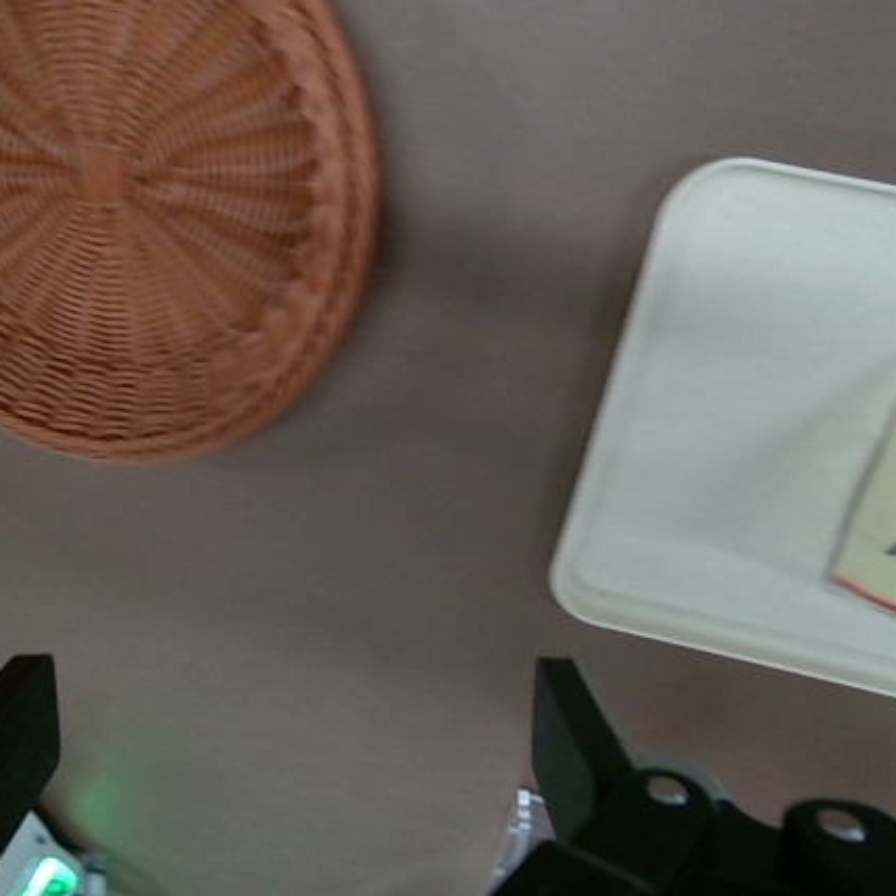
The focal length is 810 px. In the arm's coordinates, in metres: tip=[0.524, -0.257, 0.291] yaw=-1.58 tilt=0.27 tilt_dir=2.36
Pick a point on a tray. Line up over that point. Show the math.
Tray: pixel (794, 292)
Spot straight below the gripper: (438, 318)
Gap right in the picture ≈ 0.173 m
Gap up in the picture ≈ 0.021 m
Picture right, in the arm's axes = (cos(yaw), sin(yaw)) = (cos(-1.58), sin(-1.58)) = (-0.009, -1.000)
Picture up, in the arm's axes = (-sin(yaw), cos(yaw)) = (1.000, -0.009)
Move = gap right × picture right + gap up × picture up = 0.173 × (-0.009, -1.000) + 0.021 × (1.000, -0.009) = (0.019, -0.173) m
New position = tip + move = (0.524, -0.257) + (0.019, -0.173) = (0.543, -0.430) m
Length of the move = √(0.019² + (-0.173)²) = 0.174 m
Lined up already (within 0.02 m)? 0.174 ≥ 0.02, so no
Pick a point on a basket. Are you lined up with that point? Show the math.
Basket: pixel (86, 119)
Spot straight below the gripper: (438, 318)
Gap right in the picture ≈ -0.182 m
Gap up in the picture ≈ 0.101 m
Picture right, in the arm's axes = (cos(yaw), sin(yaw)) = (cos(-1.58), sin(-1.58)) = (-0.009, -1.000)
Picture up, in the arm's axes = (-sin(yaw), cos(yaw)) = (1.000, -0.009)
Move = gap right × picture right + gap up × picture up = -0.182 × (-0.009, -1.000) + 0.101 × (1.000, -0.009) = (0.103, 0.181) m
New position = tip + move = (0.524, -0.257) + (0.103, 0.181) = (0.627, -0.076) m
Length of the move = √(0.103² + 0.181²) = 0.208 m
Lined up (within 0.02 m)? 0.208 ≥ 0.02, so no
